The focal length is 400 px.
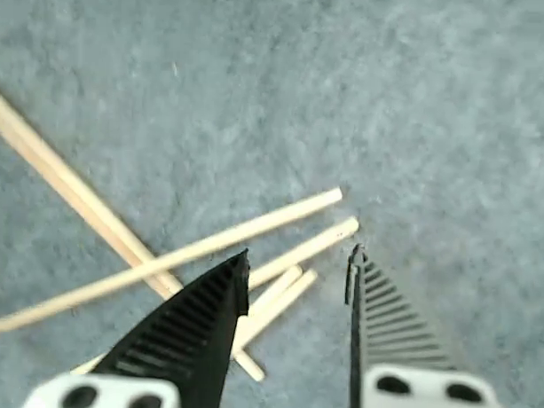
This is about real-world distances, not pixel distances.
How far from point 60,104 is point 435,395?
0.15 meters

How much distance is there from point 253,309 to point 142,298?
52mm

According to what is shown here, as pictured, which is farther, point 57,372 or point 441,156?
point 57,372

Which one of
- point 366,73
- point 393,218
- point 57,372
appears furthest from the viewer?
point 57,372

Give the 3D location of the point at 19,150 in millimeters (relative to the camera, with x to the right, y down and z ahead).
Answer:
(-103, -22, 163)

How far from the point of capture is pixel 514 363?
0.18 m

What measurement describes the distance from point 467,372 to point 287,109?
100mm

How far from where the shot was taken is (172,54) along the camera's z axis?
14.2 centimetres

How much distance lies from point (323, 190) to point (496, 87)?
6.8cm

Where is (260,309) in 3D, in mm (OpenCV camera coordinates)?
(-5, 48, 183)

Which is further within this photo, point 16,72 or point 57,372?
point 57,372

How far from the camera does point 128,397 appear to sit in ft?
0.24

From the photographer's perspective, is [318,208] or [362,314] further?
[318,208]

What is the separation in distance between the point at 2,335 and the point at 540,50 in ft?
0.88

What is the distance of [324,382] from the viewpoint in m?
0.20

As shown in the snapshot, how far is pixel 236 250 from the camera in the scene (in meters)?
0.17

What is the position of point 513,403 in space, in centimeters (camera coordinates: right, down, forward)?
(11.4, 9.4, 18.9)

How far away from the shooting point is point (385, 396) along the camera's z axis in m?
0.07

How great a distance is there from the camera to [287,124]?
0.485 feet

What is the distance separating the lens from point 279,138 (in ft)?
0.49

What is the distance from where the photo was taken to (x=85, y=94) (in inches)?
5.96

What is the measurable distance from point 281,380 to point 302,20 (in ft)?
0.53

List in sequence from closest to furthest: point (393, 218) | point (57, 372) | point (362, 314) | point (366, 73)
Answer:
point (362, 314)
point (366, 73)
point (393, 218)
point (57, 372)
